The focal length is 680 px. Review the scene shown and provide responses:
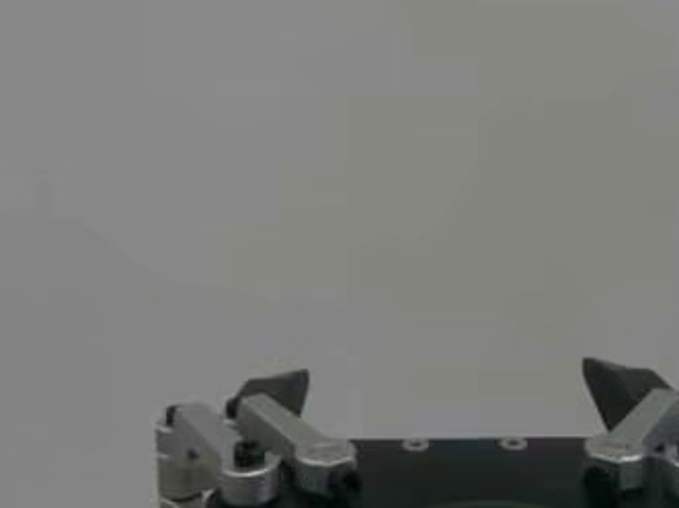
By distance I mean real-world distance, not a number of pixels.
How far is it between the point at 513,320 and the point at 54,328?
27.8 centimetres

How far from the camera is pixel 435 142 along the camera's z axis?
0.40 m

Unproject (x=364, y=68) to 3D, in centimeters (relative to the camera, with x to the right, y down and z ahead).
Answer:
(1.5, -11.0, 39.8)

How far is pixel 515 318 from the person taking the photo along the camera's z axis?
0.41 meters

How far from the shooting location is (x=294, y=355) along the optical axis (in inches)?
16.53

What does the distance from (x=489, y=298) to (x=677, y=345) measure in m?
0.12

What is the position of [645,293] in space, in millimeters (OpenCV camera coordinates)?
(188, 25, 398)

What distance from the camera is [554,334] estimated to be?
406mm

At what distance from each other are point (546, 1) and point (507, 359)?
0.22 metres

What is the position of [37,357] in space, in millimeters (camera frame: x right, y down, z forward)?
(-180, 62, 432)

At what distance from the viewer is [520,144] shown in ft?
1.30

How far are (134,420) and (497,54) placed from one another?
312 millimetres

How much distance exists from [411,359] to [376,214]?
0.09m

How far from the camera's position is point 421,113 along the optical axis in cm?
39.8

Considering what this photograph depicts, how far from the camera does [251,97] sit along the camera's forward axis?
0.41 metres

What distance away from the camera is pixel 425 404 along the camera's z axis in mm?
416

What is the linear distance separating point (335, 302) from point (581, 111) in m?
0.19

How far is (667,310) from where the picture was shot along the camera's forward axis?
39.8cm
